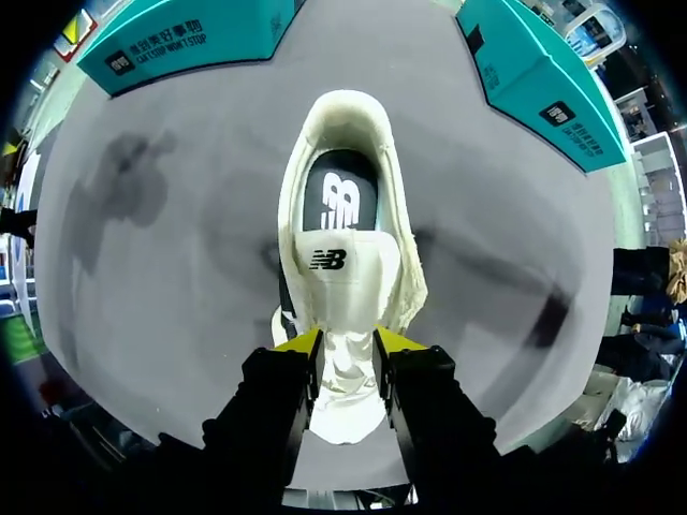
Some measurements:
I wonder if the white tongue at [346, 269] is further away from the camera than the insole at [342, 199].
1) No 2) Yes
Answer: 1)
Which one is more in the foreground, pixel [523, 268] or pixel [172, 323]?
1) pixel [172, 323] 2) pixel [523, 268]
Answer: 1)
How much distance separates the camera from pixel [440, 96]?
1) 11 centimeters 2) 24 centimeters
Answer: 2)
